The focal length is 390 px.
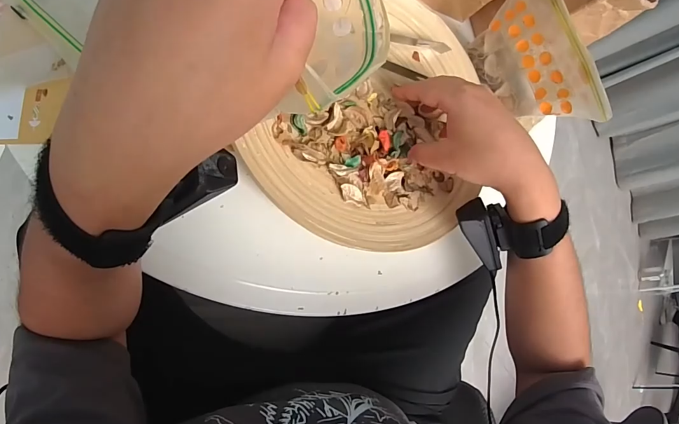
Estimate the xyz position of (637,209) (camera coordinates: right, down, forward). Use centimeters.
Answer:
(186.0, 2.2, 193.2)

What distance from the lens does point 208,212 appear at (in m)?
0.32

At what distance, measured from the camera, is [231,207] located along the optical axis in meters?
0.32

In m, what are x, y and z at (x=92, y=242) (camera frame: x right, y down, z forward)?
(-0.104, 0.015, 0.142)

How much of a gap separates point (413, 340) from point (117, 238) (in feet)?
1.49

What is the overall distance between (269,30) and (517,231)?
0.27 meters

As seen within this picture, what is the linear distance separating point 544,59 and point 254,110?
0.36m

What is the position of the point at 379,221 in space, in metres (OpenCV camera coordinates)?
(0.035, 0.009, 0.349)

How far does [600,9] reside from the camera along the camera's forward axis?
1.116ft

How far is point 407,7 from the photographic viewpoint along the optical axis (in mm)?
396

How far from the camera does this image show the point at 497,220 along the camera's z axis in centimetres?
32.3

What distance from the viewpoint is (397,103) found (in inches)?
15.31

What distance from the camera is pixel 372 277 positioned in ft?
1.24

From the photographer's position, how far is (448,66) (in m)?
0.42

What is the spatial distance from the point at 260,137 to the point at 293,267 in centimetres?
11.7

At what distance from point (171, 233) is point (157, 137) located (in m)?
0.20

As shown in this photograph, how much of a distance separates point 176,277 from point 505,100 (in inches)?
15.48

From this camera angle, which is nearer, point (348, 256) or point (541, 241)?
point (541, 241)

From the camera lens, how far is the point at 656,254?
2001 mm
